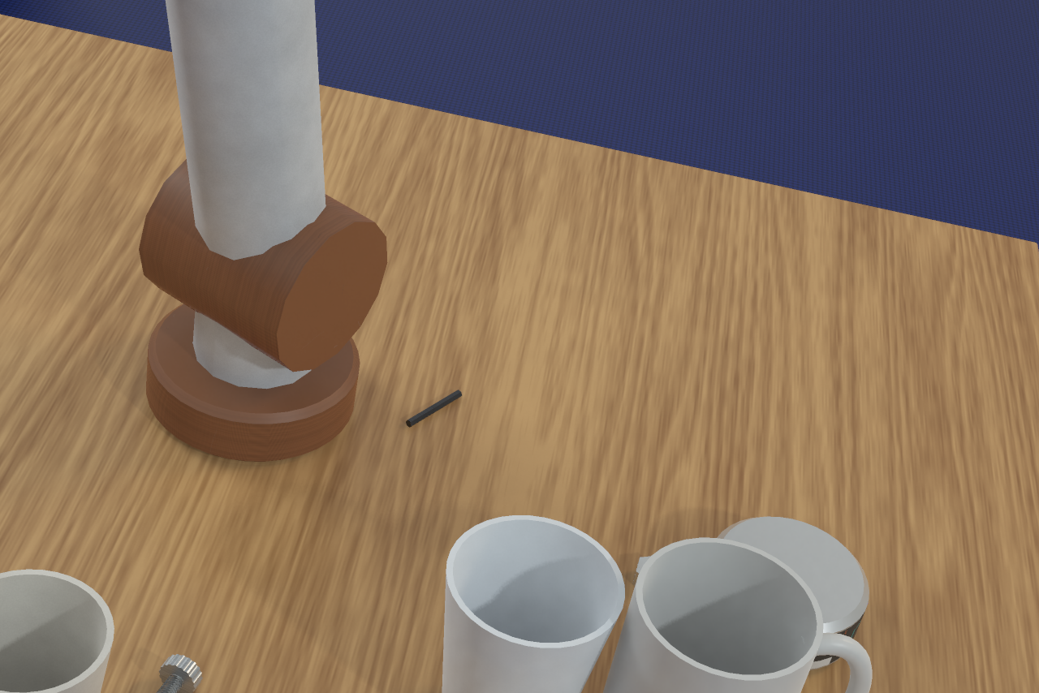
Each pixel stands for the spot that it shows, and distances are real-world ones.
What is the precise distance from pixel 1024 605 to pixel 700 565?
25.9cm

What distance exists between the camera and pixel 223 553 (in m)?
0.899

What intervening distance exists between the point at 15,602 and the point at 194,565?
0.137m

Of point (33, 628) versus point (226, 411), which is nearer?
point (33, 628)

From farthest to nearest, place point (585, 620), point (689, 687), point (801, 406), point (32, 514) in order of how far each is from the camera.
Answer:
point (801, 406) > point (32, 514) > point (585, 620) > point (689, 687)

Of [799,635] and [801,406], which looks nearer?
[799,635]

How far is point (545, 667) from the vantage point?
29.91 inches

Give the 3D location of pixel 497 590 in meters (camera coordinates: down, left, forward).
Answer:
(0.115, 0.011, 0.828)

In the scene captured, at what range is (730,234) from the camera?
1215mm

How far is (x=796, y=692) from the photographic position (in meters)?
0.765

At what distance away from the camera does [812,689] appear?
0.894 m

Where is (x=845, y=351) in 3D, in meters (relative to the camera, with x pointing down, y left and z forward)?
(0.003, -0.210, 1.130)

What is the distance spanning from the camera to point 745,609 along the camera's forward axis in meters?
0.819

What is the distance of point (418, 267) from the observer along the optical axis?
3.683 ft

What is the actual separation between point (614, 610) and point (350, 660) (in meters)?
0.155

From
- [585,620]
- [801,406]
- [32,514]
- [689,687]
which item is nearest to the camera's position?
[689,687]

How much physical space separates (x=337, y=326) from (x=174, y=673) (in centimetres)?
21.3

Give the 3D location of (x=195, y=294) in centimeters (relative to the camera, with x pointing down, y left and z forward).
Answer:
(-2.7, 17.0, 91.6)

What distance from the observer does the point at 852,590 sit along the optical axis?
0.905m

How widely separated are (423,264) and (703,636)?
378mm

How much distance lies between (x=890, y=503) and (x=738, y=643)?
0.224 m

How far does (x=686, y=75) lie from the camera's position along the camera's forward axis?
125.20 inches
